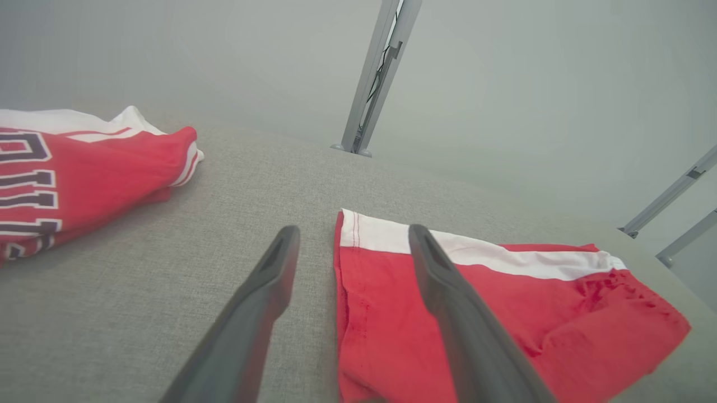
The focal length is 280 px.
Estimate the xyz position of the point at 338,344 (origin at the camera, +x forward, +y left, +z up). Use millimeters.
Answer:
(168, 11, -91)

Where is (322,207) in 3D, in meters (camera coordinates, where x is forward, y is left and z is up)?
(0.281, 0.035, -0.014)

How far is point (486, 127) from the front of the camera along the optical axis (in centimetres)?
70.2

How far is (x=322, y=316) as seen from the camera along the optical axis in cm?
19.1

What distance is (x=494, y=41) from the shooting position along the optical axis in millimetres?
583

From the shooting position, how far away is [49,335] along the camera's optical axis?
0.449 ft

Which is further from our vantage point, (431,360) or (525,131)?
(525,131)

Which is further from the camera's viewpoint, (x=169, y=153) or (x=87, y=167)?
(x=169, y=153)

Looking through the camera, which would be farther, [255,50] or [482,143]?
[482,143]

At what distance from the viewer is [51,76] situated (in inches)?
22.21

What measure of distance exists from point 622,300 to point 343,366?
0.797 ft

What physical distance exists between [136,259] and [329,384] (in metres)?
0.150

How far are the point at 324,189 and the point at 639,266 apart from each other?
51.1cm

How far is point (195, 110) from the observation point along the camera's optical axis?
636 millimetres

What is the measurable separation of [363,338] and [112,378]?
0.131 metres

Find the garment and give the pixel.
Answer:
(504, 313)

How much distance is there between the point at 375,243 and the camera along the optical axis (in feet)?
0.790

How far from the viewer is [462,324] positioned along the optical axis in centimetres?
6.5
